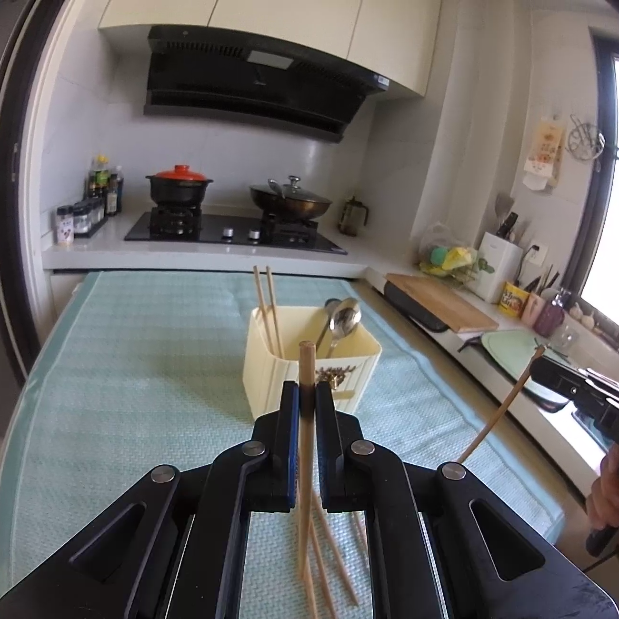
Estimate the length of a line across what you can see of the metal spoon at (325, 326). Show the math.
True size ≈ 7.7 cm
Edges: (320, 345), (333, 298)
Size in the image = √((333 - 320)² + (345 - 298)²) = 49 px
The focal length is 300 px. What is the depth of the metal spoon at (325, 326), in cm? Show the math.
Depth = focal length × true size / size in the image = 300 × 7.7 / 49 = 47.1 cm
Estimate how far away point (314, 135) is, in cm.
113.0
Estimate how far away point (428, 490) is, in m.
0.063
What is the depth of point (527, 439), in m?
0.432
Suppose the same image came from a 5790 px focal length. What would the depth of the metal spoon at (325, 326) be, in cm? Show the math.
Depth = focal length × true size / size in the image = 5790 × 7.7 / 49 = 909.9 cm
